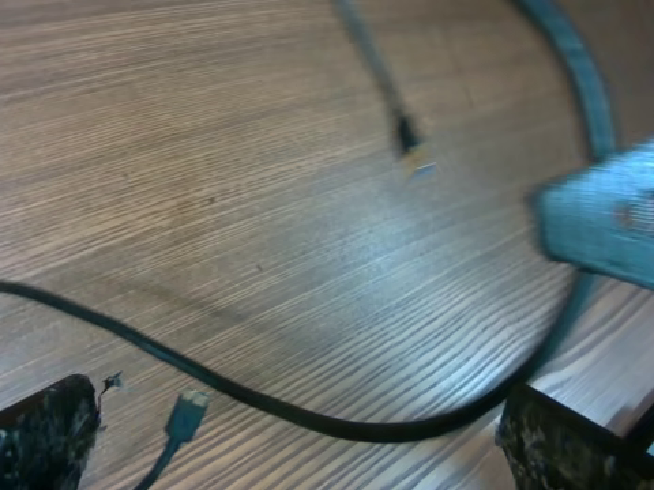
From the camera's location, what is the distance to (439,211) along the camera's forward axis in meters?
0.393

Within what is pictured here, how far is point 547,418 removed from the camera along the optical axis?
0.082 metres

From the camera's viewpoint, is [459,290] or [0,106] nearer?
[0,106]

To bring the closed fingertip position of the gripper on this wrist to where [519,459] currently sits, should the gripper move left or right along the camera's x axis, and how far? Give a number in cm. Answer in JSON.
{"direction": "right", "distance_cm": 4.5}

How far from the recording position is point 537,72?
500 mm

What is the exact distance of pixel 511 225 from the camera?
430 mm

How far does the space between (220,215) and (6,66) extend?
0.520ft

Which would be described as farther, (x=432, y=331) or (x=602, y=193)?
(x=432, y=331)

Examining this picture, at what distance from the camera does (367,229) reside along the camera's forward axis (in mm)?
354

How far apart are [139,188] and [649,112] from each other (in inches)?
25.04

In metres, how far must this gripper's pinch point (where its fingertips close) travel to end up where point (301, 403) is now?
0.219

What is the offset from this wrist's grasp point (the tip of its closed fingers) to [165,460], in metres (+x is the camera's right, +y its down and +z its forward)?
(-0.090, 0.094, 0.160)

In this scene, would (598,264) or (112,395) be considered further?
(112,395)

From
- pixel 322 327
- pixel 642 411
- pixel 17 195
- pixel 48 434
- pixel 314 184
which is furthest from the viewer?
pixel 642 411

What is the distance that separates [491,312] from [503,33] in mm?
310

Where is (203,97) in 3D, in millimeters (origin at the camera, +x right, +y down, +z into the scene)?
(-89, -107, 315)

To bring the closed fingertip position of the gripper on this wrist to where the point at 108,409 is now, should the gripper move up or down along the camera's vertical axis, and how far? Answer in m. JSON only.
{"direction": "down", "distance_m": 0.061}

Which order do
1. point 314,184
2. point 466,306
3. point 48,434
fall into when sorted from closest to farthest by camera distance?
point 48,434 < point 314,184 < point 466,306

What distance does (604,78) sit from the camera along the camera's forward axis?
0.559 metres

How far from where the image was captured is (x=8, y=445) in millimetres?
65

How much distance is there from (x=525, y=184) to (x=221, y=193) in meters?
0.310

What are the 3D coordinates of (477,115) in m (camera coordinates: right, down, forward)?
(0.148, -0.128, 0.441)

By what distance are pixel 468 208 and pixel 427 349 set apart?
136 millimetres

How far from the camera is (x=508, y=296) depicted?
409mm

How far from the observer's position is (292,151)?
33.9 centimetres

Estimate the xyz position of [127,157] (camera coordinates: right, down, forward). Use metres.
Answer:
(-0.130, -0.057, 0.282)

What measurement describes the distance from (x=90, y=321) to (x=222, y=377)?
0.285 ft
